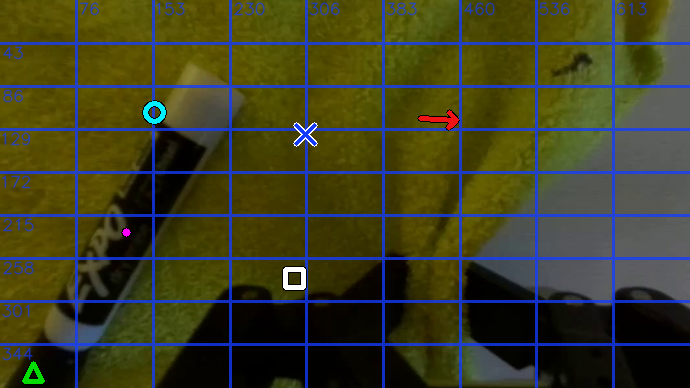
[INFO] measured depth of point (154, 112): 14.9 centimetres.
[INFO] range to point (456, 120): 15.2 centimetres.
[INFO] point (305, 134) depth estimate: 15.1 centimetres.
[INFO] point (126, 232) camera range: 14.3 centimetres.
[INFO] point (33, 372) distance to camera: 14.7 centimetres.
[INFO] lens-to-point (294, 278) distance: 15.9 centimetres.
